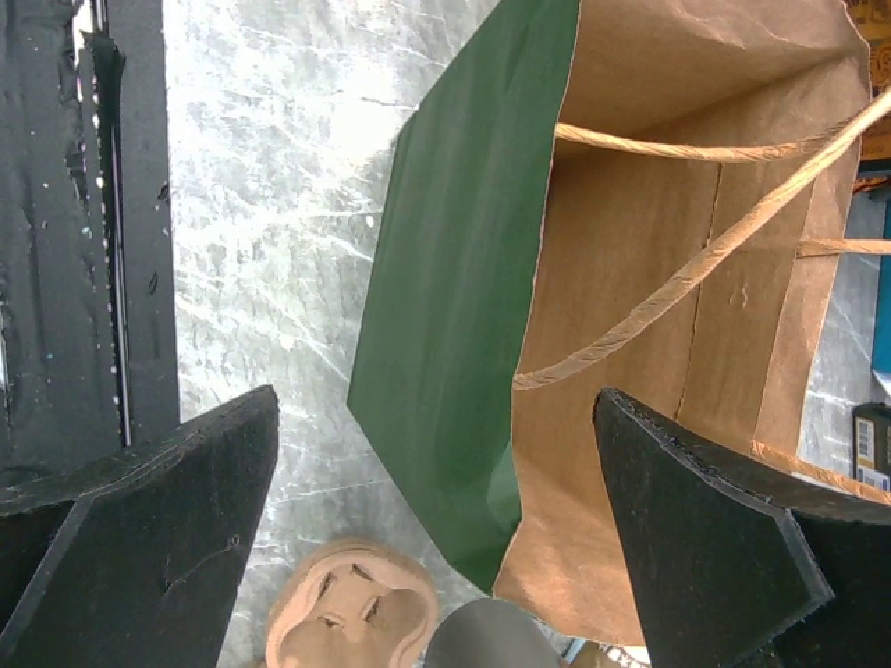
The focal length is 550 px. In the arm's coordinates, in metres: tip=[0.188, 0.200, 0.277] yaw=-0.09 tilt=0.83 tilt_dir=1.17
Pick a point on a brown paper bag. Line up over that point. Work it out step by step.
Brown paper bag: pixel (703, 73)
Going straight down, the gripper lands at: (339, 322)
Offset right in the image ≈ 0.127 m
Offset up in the image ≈ 0.116 m
Image right, in the arm's axes = (cos(yaw), sin(yaw)) = (cos(-0.09), sin(-0.09)) = (0.996, -0.090)
Image up, in the arm's axes = (-sin(yaw), cos(yaw)) = (0.090, 0.996)
Move = offset right · image right + offset up · image up = 0.127 · (0.996, -0.090) + 0.116 · (0.090, 0.996) = (0.137, 0.104) m
New position = tip + move = (0.188, 0.200) + (0.137, 0.104) = (0.325, 0.304) m
Length of the move = √(0.137² + 0.104²) = 0.172 m
Lined up before moving (within 0.02 m)? 0.172 ≥ 0.02, so no
